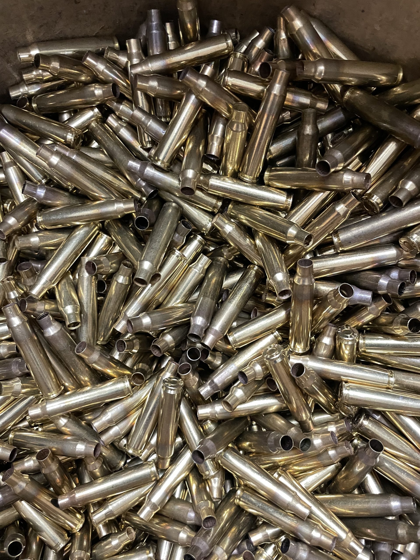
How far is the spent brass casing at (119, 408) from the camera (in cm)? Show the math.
Edge pixels: (91, 425), (153, 385)
Real size ≈ 3.7 cm
Size in pixels = √((153 − 91)² + (425 − 385)²) = 74 px
Focal length ≈ 420 px
Depth = focal length × real size ÷ size in pixels = 420 × 3.7 ÷ 74 = 21.0 cm
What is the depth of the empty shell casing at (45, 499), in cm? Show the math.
Edge pixels: (5, 472), (81, 527)
Real size ≈ 4.4 cm
Size in pixels = √((81 − 5)² + (527 − 472)²) = 94 px
Depth = focal length × real size ÷ size in pixels = 420 × 4.4 ÷ 94 = 19.7 cm
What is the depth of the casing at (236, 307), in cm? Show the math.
Edge pixels: (258, 266), (205, 346)
Real size ≈ 4.6 cm
Size in pixels = √((258 − 205)² + (346 − 266)²) = 96 px
Depth = focal length × real size ÷ size in pixels = 420 × 4.6 ÷ 96 = 20.1 cm
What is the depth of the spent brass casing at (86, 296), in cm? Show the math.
Edge pixels: (87, 256), (86, 342)
Real size ≈ 4.1 cm
Size in pixels = √((87 − 86)² + (342 − 256)²) = 86 px
Depth = focal length × real size ÷ size in pixels = 420 × 4.1 ÷ 86 = 20.0 cm
